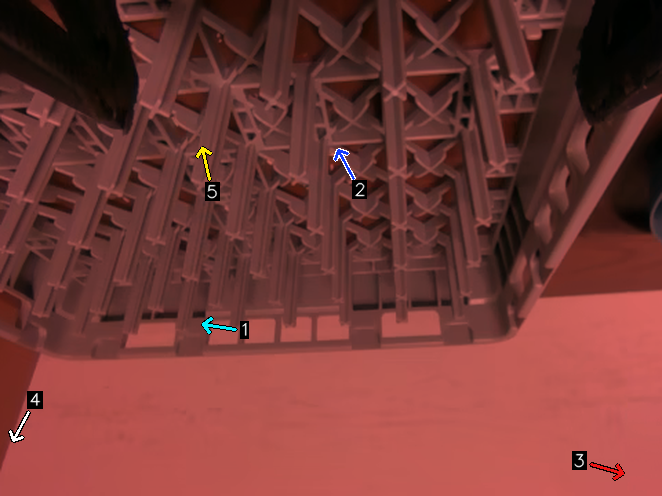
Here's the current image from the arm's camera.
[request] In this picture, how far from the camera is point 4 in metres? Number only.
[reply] 0.593
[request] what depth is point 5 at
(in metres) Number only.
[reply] 0.265
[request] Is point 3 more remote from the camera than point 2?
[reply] Yes.
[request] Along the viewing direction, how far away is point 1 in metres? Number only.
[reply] 0.471
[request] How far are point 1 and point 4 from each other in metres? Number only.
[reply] 0.339
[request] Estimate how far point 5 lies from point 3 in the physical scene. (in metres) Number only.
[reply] 0.533
